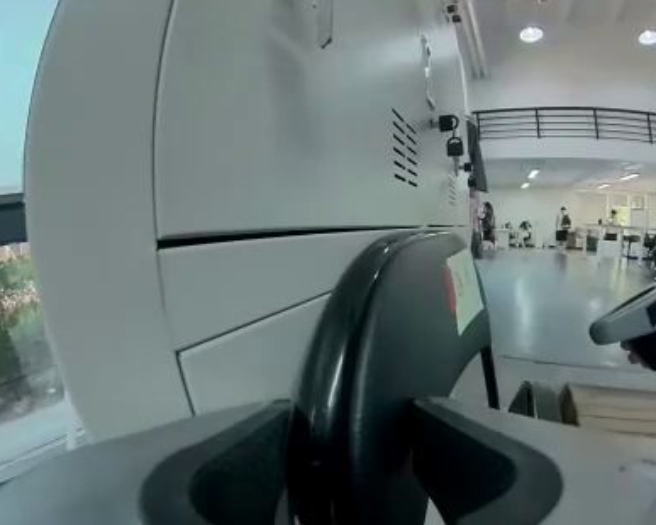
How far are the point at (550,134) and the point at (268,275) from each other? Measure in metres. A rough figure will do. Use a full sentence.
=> The actual distance between the point at (550,134) and the point at (268,275) is close to 7.7 m.
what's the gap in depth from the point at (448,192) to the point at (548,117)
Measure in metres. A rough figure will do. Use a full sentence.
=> The point at (548,117) is more remote from the camera than the point at (448,192) by 4.1 m.
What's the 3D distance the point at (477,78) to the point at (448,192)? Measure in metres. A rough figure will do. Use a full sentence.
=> The distance separating the point at (477,78) and the point at (448,192) is roughly 7.5 m.
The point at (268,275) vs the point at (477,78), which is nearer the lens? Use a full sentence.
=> In this photo, of the point at (268,275) and the point at (477,78), the one closer to the camera is the point at (268,275).
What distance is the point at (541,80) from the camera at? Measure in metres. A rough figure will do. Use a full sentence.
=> The point at (541,80) sits 4.2 m from the camera.
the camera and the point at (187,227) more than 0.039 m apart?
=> yes
